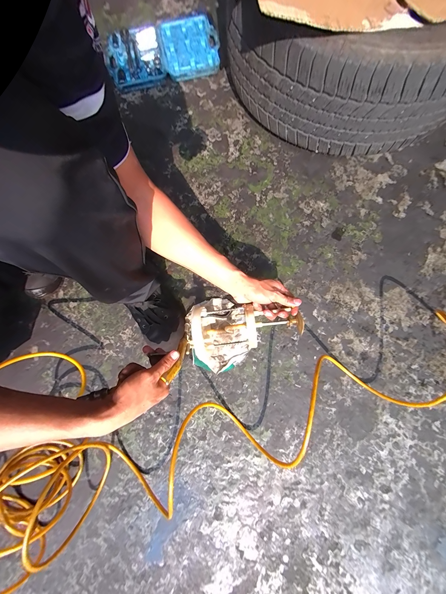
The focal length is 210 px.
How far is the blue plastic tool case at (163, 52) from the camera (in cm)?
73.8
